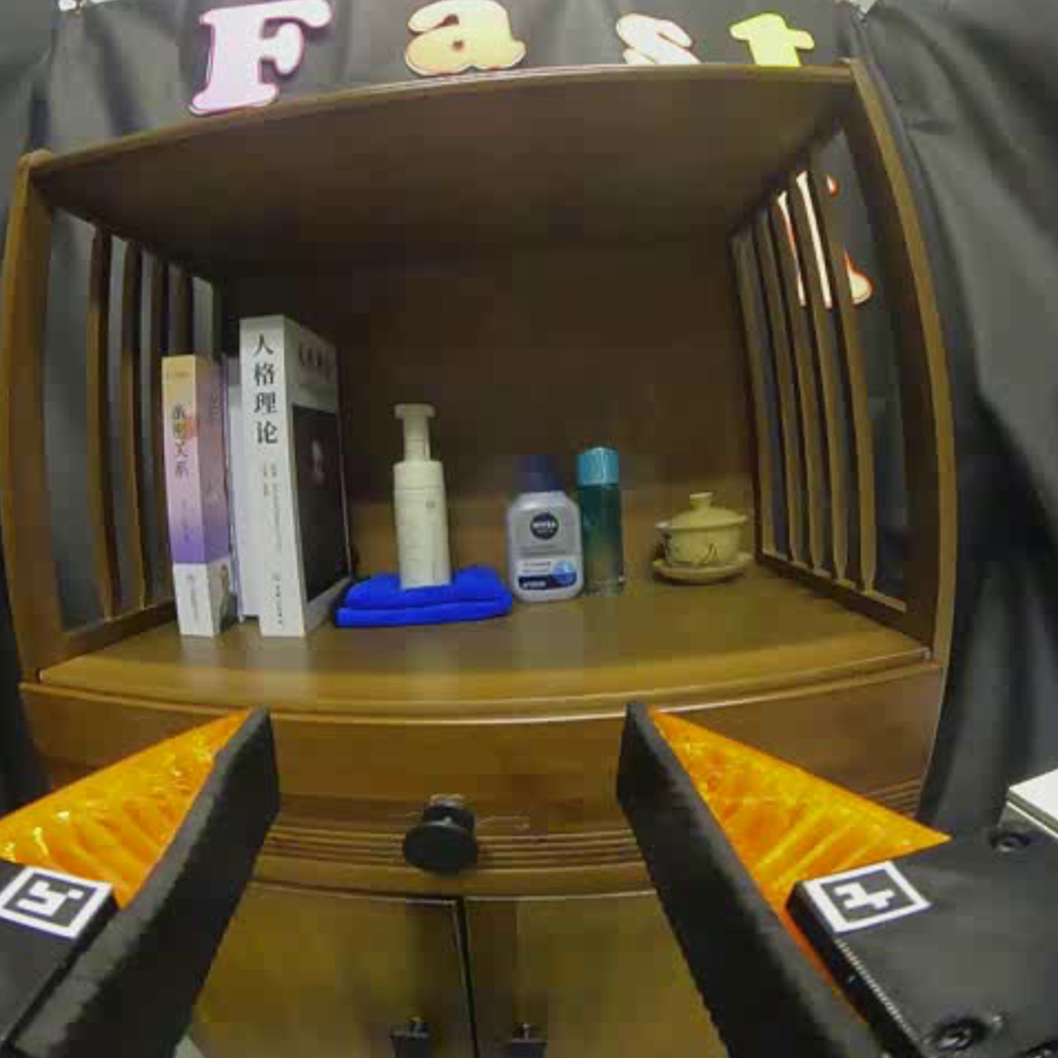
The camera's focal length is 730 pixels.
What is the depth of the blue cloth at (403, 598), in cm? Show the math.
True span: about 12.8 cm
Opposite edges: (341, 603), (507, 590)
Span in the image = sqrt((507 - 341)^2 + (603 - 590)^2) = 167 px
Depth = focal length * true span / span in the image = 730 * 12.8 / 167 = 56.0 cm
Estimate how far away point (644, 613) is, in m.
0.522
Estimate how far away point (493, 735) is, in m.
0.341
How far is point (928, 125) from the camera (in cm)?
122.7
